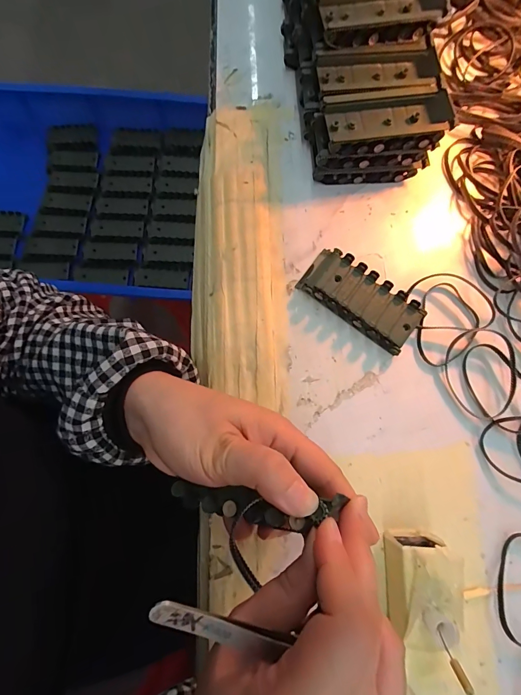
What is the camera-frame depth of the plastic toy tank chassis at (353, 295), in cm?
28.1
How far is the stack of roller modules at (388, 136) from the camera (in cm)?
29.7
